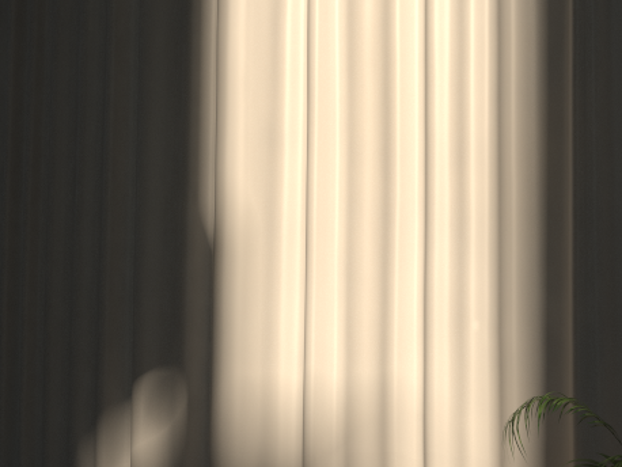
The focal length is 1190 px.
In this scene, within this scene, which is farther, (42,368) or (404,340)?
(42,368)

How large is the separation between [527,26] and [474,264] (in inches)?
45.9

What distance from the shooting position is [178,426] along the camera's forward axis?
661cm

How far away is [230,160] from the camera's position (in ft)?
21.9

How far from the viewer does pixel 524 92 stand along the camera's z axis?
5.99 m

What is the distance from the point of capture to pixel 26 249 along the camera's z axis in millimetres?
7270

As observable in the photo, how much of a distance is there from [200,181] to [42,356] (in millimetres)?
1510

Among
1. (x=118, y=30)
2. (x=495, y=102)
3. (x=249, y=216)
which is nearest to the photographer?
(x=495, y=102)

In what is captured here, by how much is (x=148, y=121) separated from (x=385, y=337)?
196cm

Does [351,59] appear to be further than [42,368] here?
No

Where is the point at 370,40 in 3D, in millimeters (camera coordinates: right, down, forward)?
(295, -997, 6429)

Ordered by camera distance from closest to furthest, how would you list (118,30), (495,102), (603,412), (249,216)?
1. (603,412)
2. (495,102)
3. (249,216)
4. (118,30)

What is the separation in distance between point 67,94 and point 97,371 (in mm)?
1742

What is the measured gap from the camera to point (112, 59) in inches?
282

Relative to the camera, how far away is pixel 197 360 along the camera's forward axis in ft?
21.9

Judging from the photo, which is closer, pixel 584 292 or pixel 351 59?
pixel 584 292

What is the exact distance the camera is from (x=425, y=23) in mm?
6294

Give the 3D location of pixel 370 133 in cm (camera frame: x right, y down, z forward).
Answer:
(30, -51, 637)

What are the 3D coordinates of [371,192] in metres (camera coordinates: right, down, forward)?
(0.30, -0.21, 6.32)

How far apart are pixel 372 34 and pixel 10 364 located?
2968mm

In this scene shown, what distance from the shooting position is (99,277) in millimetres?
6994

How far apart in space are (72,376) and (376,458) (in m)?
2.01

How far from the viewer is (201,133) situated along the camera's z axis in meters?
6.86
